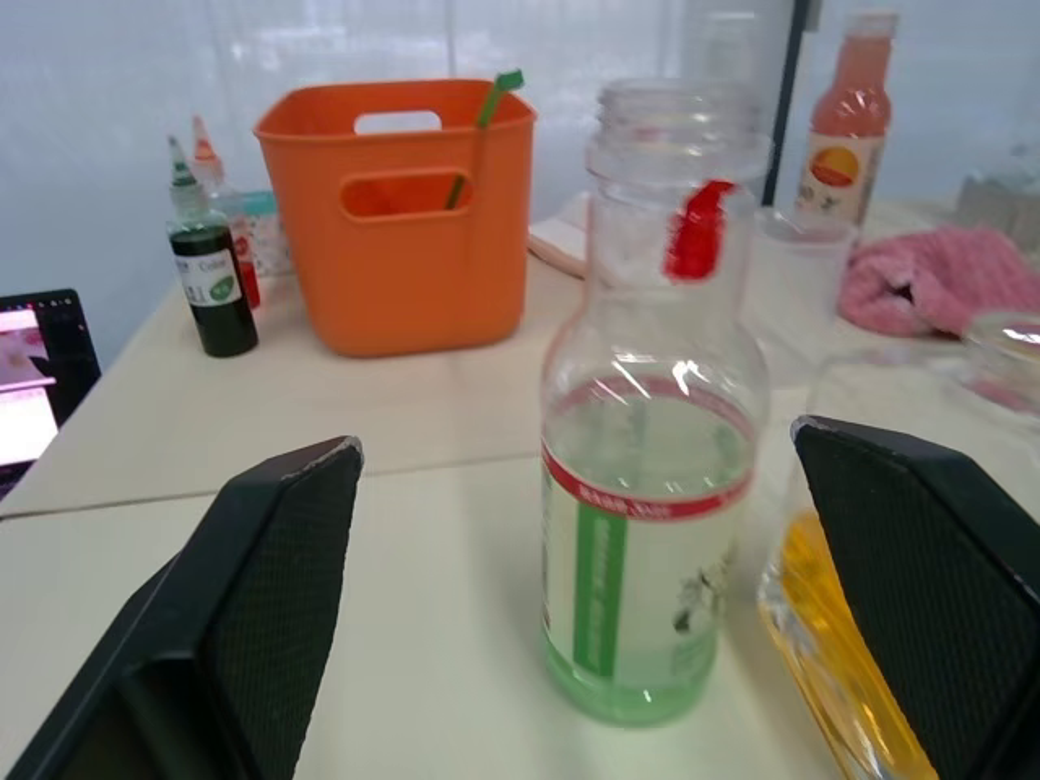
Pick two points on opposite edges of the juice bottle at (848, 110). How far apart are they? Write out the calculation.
True span ~ 5.9 cm
Opposite edges: (817, 103), (890, 121)
Span in pixels = sqrt((890 - 817)**2 + (121 - 103)**2) = 75 px
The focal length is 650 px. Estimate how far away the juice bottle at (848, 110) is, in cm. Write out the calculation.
Depth = focal length * true span / span in pixels = 650 * 5.9 / 75 = 51.1 cm
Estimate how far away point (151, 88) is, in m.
0.674
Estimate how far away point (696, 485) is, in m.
0.161
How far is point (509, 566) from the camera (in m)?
0.267
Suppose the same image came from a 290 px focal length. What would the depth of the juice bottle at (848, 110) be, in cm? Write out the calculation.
Depth = focal length * true span / span in pixels = 290 * 5.9 / 75 = 22.8 cm
